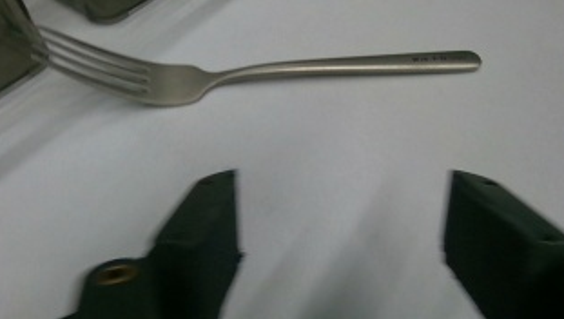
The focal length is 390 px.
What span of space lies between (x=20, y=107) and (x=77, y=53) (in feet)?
0.107

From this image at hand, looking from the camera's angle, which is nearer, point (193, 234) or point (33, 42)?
point (193, 234)

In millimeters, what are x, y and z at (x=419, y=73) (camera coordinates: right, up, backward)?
(65, 41, -183)

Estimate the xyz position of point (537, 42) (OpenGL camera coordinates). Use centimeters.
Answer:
(13.8, 6.3, -20.5)

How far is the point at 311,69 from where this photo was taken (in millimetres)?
174

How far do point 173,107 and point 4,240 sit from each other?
0.239 feet

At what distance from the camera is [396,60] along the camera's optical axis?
7.19 inches

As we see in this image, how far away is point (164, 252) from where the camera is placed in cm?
6.8

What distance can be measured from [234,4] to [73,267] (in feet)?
0.475

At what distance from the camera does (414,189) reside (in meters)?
0.147

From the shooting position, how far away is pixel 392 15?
209 mm

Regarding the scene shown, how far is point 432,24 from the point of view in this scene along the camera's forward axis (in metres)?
0.207

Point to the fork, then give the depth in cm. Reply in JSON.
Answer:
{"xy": [269, 69], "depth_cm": 17.3}

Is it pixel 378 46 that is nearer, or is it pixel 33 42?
pixel 33 42

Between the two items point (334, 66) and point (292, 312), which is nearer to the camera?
point (292, 312)

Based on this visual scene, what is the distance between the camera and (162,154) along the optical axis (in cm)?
14.9

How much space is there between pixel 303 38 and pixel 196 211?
0.445 feet

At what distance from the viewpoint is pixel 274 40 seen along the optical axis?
0.626 feet
